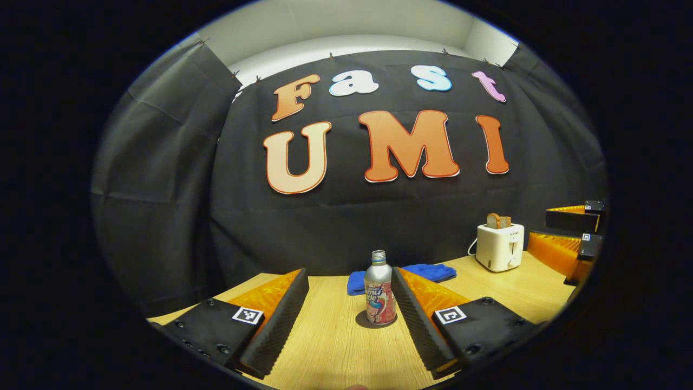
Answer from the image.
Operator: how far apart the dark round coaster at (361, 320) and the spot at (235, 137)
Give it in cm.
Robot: They're about 102.0 centimetres apart.
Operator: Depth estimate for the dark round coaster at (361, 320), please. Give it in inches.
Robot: It's 11.9 inches away.
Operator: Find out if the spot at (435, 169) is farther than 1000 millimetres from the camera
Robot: no
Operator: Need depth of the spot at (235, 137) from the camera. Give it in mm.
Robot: Its depth is about 728 millimetres.
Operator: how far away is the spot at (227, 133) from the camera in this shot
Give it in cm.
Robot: It's 74.0 centimetres away.
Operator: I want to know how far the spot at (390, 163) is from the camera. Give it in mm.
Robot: I'd say 591 millimetres.
